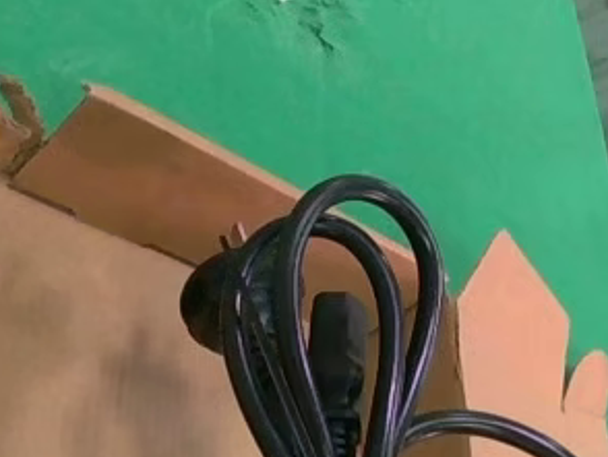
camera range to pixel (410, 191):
18.0 inches
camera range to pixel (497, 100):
23.1 inches
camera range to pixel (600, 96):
133.2 inches
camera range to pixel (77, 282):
10.8 inches
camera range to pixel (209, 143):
10.6 inches
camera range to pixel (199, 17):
15.2 inches
